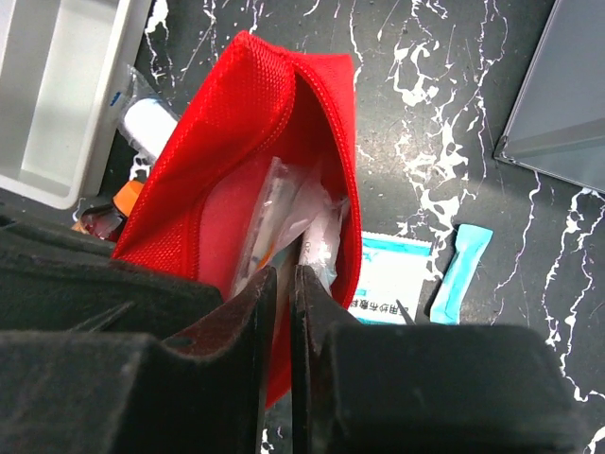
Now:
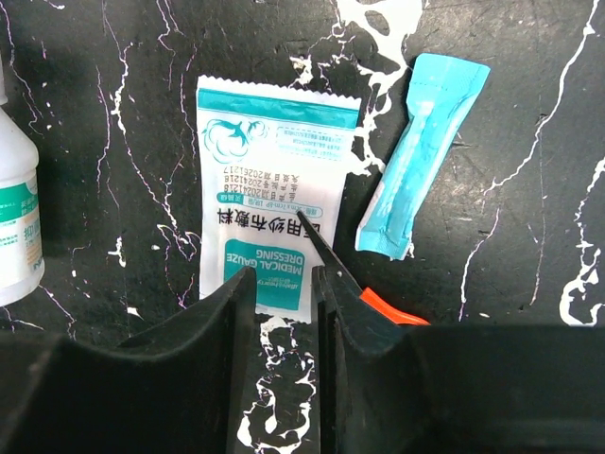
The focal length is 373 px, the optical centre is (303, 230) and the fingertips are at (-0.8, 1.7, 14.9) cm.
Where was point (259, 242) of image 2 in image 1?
[373, 318]
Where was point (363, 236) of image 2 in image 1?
[433, 314]
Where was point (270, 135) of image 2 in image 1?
[384, 259]
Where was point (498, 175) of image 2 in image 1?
[500, 280]
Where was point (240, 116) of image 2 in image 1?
[370, 249]
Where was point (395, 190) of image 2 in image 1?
[450, 288]
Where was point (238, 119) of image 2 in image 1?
[368, 251]
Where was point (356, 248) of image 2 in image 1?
[430, 320]
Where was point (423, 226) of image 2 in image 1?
[464, 308]
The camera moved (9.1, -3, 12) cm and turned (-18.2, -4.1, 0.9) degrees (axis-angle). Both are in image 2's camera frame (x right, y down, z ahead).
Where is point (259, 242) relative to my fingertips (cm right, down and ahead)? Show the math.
In image 1: (373, 318)
Lens distortion: small
With the camera's turn undone = (373, 318) rotated by (18.2, 4.1, -0.9) degrees = (400, 197)
Disparity in x = 400 - 259 = 141 px
Pixels from centre = 400 - 303 = 97 px
Depth = (focal length × move right - pixels from centre × move ahead) / disparity = (373 × 9.1 - 97 × 12) / 141 = (3394.3 - 1164) / 141 = 2230.3 / 141 = 15.8 cm
Right of the camera = (x - centre x) × depth / focal length = (259 - 303) × 15.8 / 373 = -1.9 cm
Down from the camera = (y - centre y) × depth / focal length = (242 - 230) × 15.8 / 373 = 0.5 cm
From the fingertips = (right, down, depth) - fingertips = (-1.9, 0.5, 15.8) - (-0.8, 1.7, 14.9) = (-1.1, -1.2, 0.9) cm
Is that point where the fingertips would close? maybe
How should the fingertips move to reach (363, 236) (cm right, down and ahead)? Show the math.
In image 1: (433, 314)
Lens distortion: small
With the camera's turn undone = (433, 314) rotated by (18.2, 4.1, -0.9) degrees = (461, 192)
Disparity in x = 461 - 363 = 98 px
Pixels from centre = 461 - 303 = 158 px
Depth = (focal length × move right - pixels from centre × move ahead) / disparity = (373 × 9.1 - 158 × 12) / 98 = (3394.3 - 1896) / 98 = 1498.3 / 98 = 15.3 cm
Right of the camera = (x - centre x) × depth / focal length = (363 - 303) × 15.3 / 373 = 2.5 cm
Down from the camera = (y - centre y) × depth / focal length = (236 - 230) × 15.3 / 373 = 0.2 cm
From the fingertips = (right, down, depth) - fingertips = (2.5, 0.2, 15.3) - (-0.8, 1.7, 14.9) = (3.3, -1.5, 0.4) cm
Is that point where the fingertips would close? maybe
